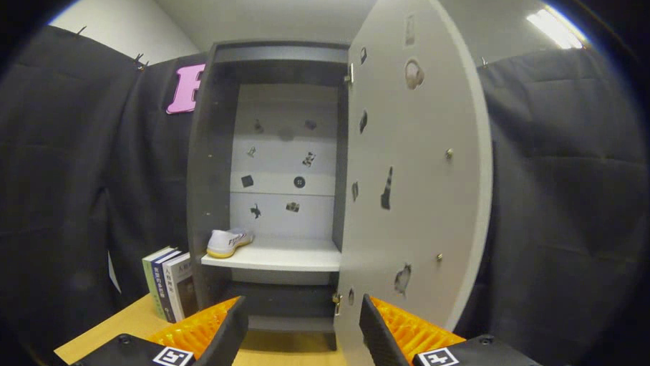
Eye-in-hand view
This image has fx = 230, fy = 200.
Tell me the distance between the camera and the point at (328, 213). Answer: 31.3 cm
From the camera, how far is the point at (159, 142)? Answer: 49.6 cm
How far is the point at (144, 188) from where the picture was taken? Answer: 49.5 cm
